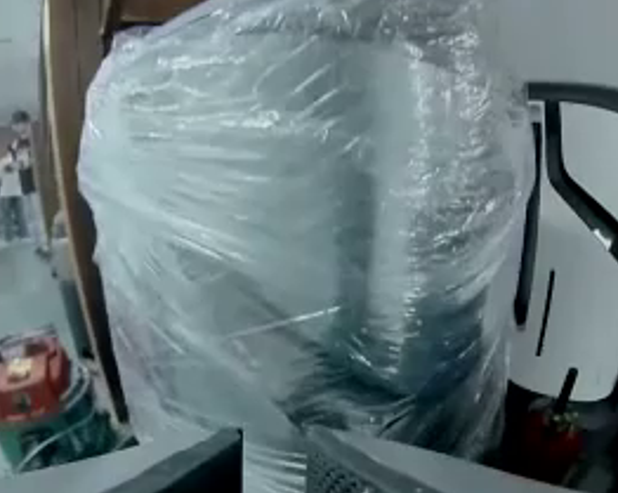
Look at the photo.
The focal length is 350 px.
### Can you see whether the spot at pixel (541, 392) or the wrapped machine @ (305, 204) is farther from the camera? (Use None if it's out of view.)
spot at pixel (541, 392)

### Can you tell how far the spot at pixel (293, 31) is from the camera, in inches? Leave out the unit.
10.0

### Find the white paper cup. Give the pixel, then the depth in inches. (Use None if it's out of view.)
None

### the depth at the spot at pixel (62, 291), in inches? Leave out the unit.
48.0

